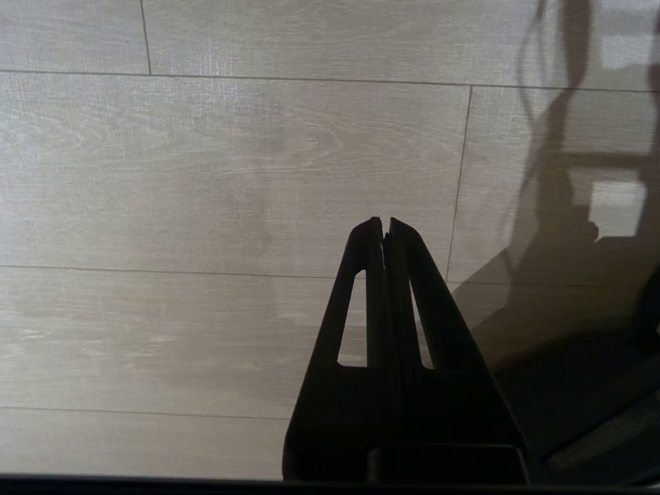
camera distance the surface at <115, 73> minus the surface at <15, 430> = -7.1 inches
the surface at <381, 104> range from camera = 15.9 inches
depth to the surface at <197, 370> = 20.9 inches
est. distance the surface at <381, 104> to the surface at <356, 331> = 9.4 inches
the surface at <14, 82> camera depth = 16.4 inches
